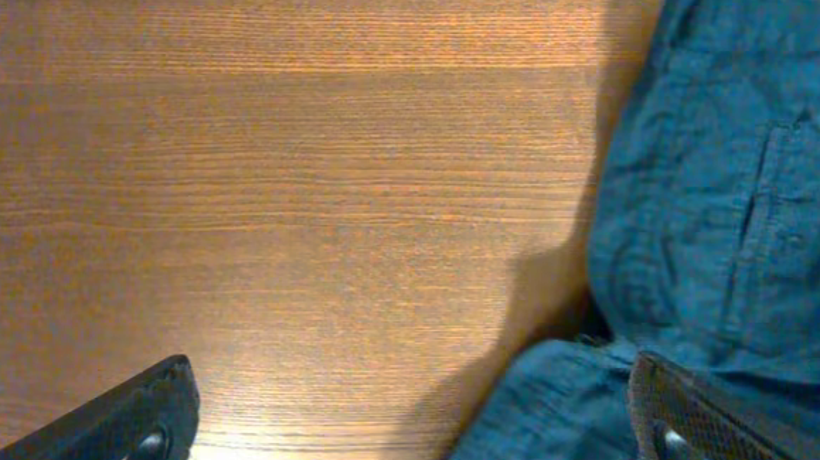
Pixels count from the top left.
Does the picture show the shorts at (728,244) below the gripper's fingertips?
no
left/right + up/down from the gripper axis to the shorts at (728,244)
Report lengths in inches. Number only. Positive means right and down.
(+8.2, +3.1)
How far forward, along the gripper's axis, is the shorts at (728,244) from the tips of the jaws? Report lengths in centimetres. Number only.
19.6
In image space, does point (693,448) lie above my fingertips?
no
